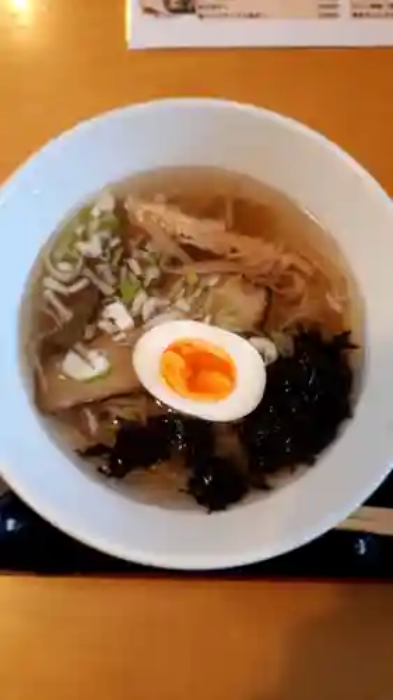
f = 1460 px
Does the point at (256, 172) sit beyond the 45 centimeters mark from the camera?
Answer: yes
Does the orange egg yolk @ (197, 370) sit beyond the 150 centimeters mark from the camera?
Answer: no
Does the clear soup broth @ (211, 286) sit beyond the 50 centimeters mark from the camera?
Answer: yes
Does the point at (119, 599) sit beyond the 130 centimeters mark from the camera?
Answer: no
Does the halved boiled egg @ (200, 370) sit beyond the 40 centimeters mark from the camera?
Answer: yes
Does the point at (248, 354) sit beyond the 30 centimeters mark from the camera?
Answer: yes
